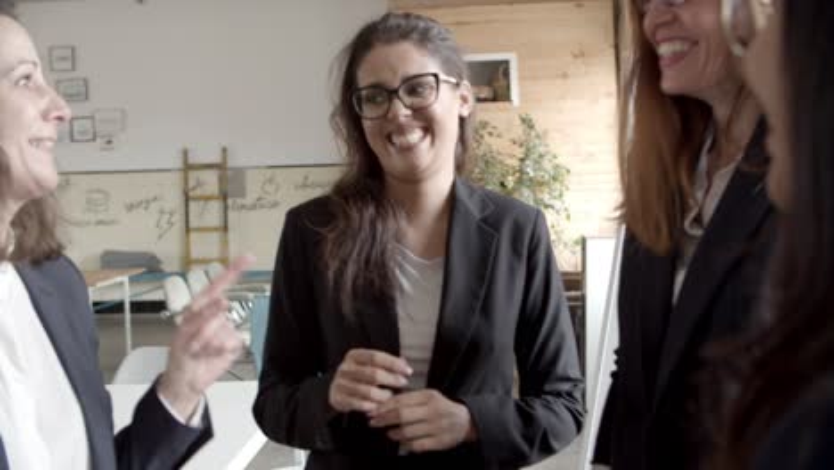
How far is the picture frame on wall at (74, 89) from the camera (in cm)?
785.9
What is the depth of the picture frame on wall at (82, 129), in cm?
784.8
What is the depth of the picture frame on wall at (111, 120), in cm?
781.8
